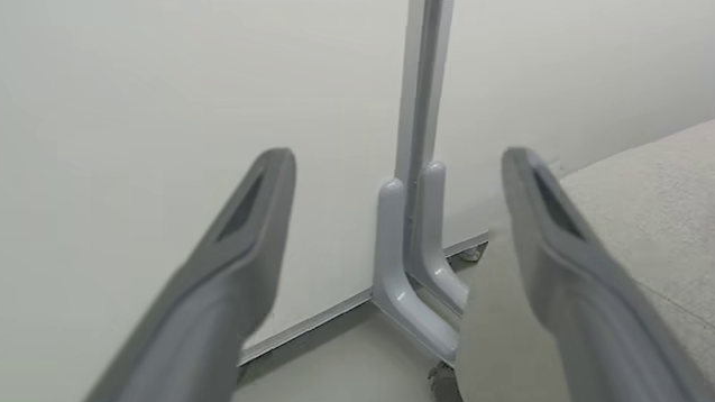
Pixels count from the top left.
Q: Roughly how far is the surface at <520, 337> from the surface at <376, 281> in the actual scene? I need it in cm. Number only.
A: 32.4
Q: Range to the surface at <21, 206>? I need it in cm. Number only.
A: 46.7
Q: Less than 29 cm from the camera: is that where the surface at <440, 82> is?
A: no
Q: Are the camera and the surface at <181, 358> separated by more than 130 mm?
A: no
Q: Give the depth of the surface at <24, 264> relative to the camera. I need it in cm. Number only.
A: 49.1
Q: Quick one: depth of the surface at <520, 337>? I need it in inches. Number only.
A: 18.7
